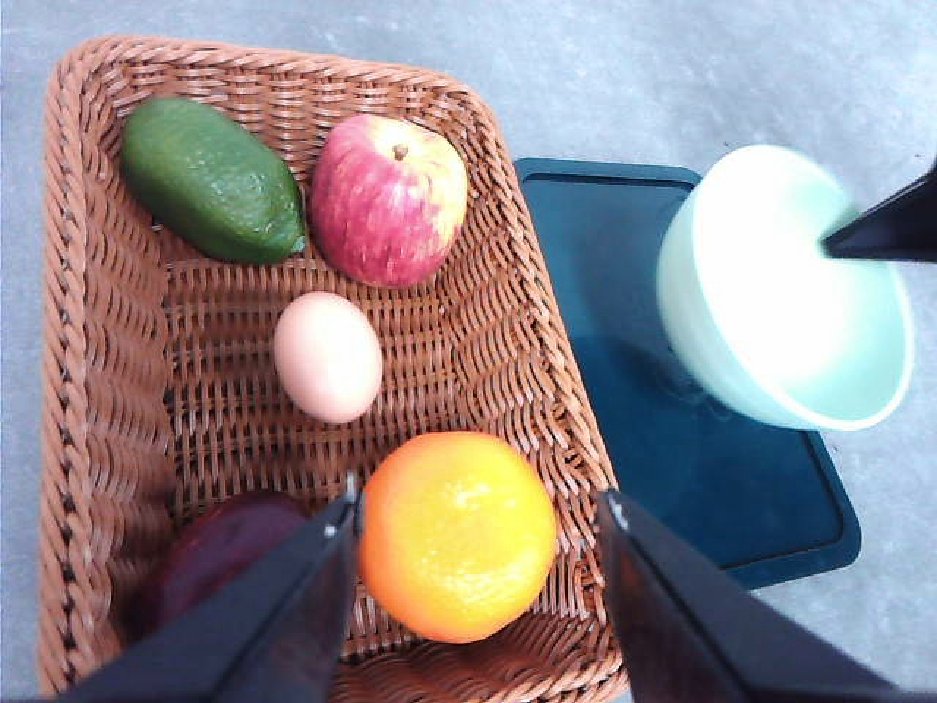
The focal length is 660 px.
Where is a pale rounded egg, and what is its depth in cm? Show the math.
Pixel: (327, 347)
Edge pixels: (327, 293), (327, 422)
Size in pixels = 422 − 293 = 129 px
Actual size ≈ 5.6 cm
Distance from the camera = focal length × actual size ÷ size in pixels = 660 × 5.6 ÷ 129 = 28.7 cm
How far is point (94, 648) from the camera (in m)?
0.19
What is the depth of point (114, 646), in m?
0.20
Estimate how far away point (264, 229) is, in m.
0.29
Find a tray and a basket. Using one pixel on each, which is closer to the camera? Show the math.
Tray: pixel (747, 489), depth ≈ 37.0 cm
Basket: pixel (167, 416), depth ≈ 27.0 cm
Compare the depths: 27.0 < 37.0
Answer: basket
